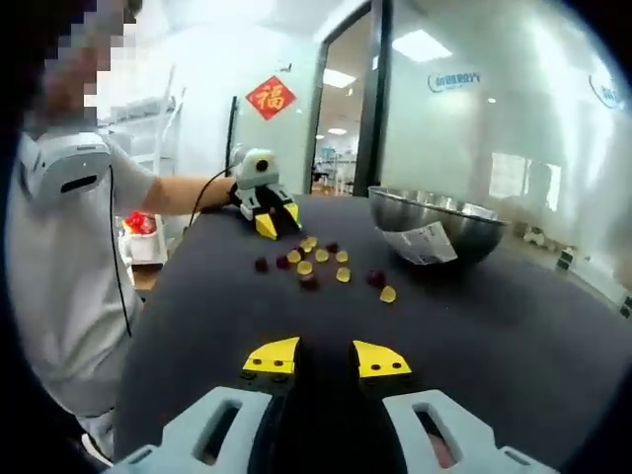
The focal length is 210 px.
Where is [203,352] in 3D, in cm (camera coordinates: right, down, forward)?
(-7.4, 6.7, 10.0)

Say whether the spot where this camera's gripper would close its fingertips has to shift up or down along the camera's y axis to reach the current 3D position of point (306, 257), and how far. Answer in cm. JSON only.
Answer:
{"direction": "up", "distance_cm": 3.8}

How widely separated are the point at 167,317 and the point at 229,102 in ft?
6.604

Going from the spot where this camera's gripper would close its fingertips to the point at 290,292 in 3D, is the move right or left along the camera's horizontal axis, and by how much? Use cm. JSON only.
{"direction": "left", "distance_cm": 4.1}

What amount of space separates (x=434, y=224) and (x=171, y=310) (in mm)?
238

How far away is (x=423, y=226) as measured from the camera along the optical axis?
7.49 inches

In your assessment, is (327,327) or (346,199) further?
(346,199)

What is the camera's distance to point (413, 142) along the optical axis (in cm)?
72.7

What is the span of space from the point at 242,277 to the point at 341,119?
7.627 feet

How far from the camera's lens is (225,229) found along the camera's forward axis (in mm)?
318

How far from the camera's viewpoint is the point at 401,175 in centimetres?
82.6

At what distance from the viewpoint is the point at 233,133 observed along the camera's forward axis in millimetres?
1556

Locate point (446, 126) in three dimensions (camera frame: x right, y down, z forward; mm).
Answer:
(430, -408, 558)

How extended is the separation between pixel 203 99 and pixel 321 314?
2162 mm

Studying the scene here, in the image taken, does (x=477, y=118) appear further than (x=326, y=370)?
Yes

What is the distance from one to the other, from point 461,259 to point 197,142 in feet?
6.866

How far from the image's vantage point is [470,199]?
0.534m

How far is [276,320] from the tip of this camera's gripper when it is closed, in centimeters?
4.8

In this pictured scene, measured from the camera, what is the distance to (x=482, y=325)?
0.140m

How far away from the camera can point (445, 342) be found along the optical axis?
12.6 centimetres

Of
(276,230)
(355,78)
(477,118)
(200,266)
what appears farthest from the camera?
(355,78)

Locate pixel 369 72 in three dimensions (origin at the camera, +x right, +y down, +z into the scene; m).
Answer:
(0.238, -0.893, 0.806)

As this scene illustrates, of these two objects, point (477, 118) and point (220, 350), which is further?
point (477, 118)

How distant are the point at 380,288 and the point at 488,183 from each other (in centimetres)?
55.4

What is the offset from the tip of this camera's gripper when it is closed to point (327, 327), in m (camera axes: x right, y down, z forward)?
(-0.009, 0.005, 0.013)

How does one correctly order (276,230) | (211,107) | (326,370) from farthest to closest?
(211,107) → (276,230) → (326,370)

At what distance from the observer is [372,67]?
2.561ft
